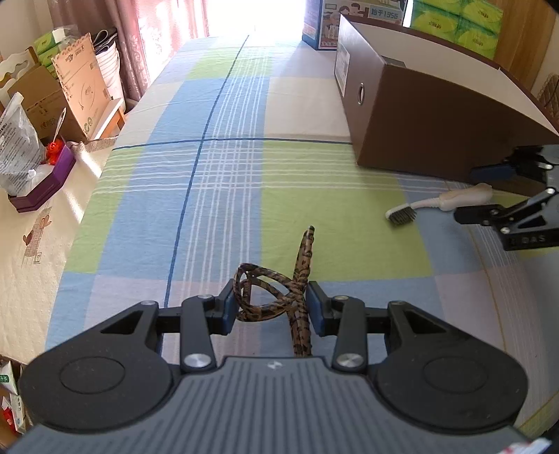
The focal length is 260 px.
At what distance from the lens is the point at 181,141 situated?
0.288 meters

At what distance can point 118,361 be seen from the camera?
5.3 centimetres

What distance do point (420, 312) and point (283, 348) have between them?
107mm

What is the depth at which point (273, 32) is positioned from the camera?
548mm

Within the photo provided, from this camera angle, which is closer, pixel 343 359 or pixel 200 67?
pixel 343 359

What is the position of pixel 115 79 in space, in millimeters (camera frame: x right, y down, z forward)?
(-870, -787, 1077)

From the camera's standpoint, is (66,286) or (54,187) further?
(54,187)

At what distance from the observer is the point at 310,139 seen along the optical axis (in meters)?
0.290

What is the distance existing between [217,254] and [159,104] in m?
0.276

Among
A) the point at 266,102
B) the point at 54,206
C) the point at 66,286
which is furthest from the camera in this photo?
the point at 54,206

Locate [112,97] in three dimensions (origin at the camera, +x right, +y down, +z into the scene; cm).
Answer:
(-87.1, -67.6, 108.8)

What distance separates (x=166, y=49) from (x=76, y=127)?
2.561ft

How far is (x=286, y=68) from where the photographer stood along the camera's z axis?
40.5 centimetres

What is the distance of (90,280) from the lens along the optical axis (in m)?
0.185

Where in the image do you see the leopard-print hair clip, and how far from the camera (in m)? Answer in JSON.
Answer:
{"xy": [280, 297], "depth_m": 0.149}

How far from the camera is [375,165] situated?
0.259 m

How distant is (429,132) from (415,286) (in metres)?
0.147

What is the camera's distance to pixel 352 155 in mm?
276
